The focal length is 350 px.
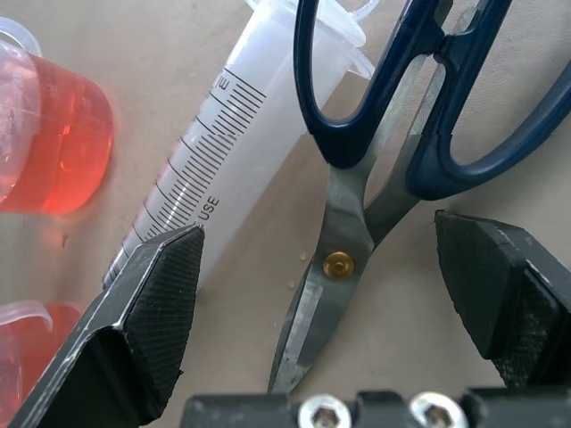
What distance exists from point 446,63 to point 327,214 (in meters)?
0.05

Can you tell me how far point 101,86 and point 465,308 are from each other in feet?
0.69

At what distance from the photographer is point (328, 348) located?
11.9 cm

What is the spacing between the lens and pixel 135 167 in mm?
183

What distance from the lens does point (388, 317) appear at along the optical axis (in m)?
0.11

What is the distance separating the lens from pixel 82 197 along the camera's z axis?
0.20 meters

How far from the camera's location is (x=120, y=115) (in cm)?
19.1

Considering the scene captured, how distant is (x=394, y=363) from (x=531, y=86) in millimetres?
90

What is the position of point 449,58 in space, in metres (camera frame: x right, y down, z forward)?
(0.041, -0.038, 0.084)

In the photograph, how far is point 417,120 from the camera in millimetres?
91

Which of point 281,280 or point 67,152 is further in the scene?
point 67,152

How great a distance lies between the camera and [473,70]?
0.275 feet

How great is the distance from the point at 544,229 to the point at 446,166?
1.31 inches

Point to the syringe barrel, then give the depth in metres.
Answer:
(215, 170), 0.124 metres

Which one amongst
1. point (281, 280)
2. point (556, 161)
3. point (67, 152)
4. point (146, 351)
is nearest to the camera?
point (146, 351)

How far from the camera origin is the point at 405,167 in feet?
0.31

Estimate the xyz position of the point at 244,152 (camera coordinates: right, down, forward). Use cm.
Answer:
(-1.2, -2.1, 12.1)

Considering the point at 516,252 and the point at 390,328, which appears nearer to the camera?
the point at 516,252
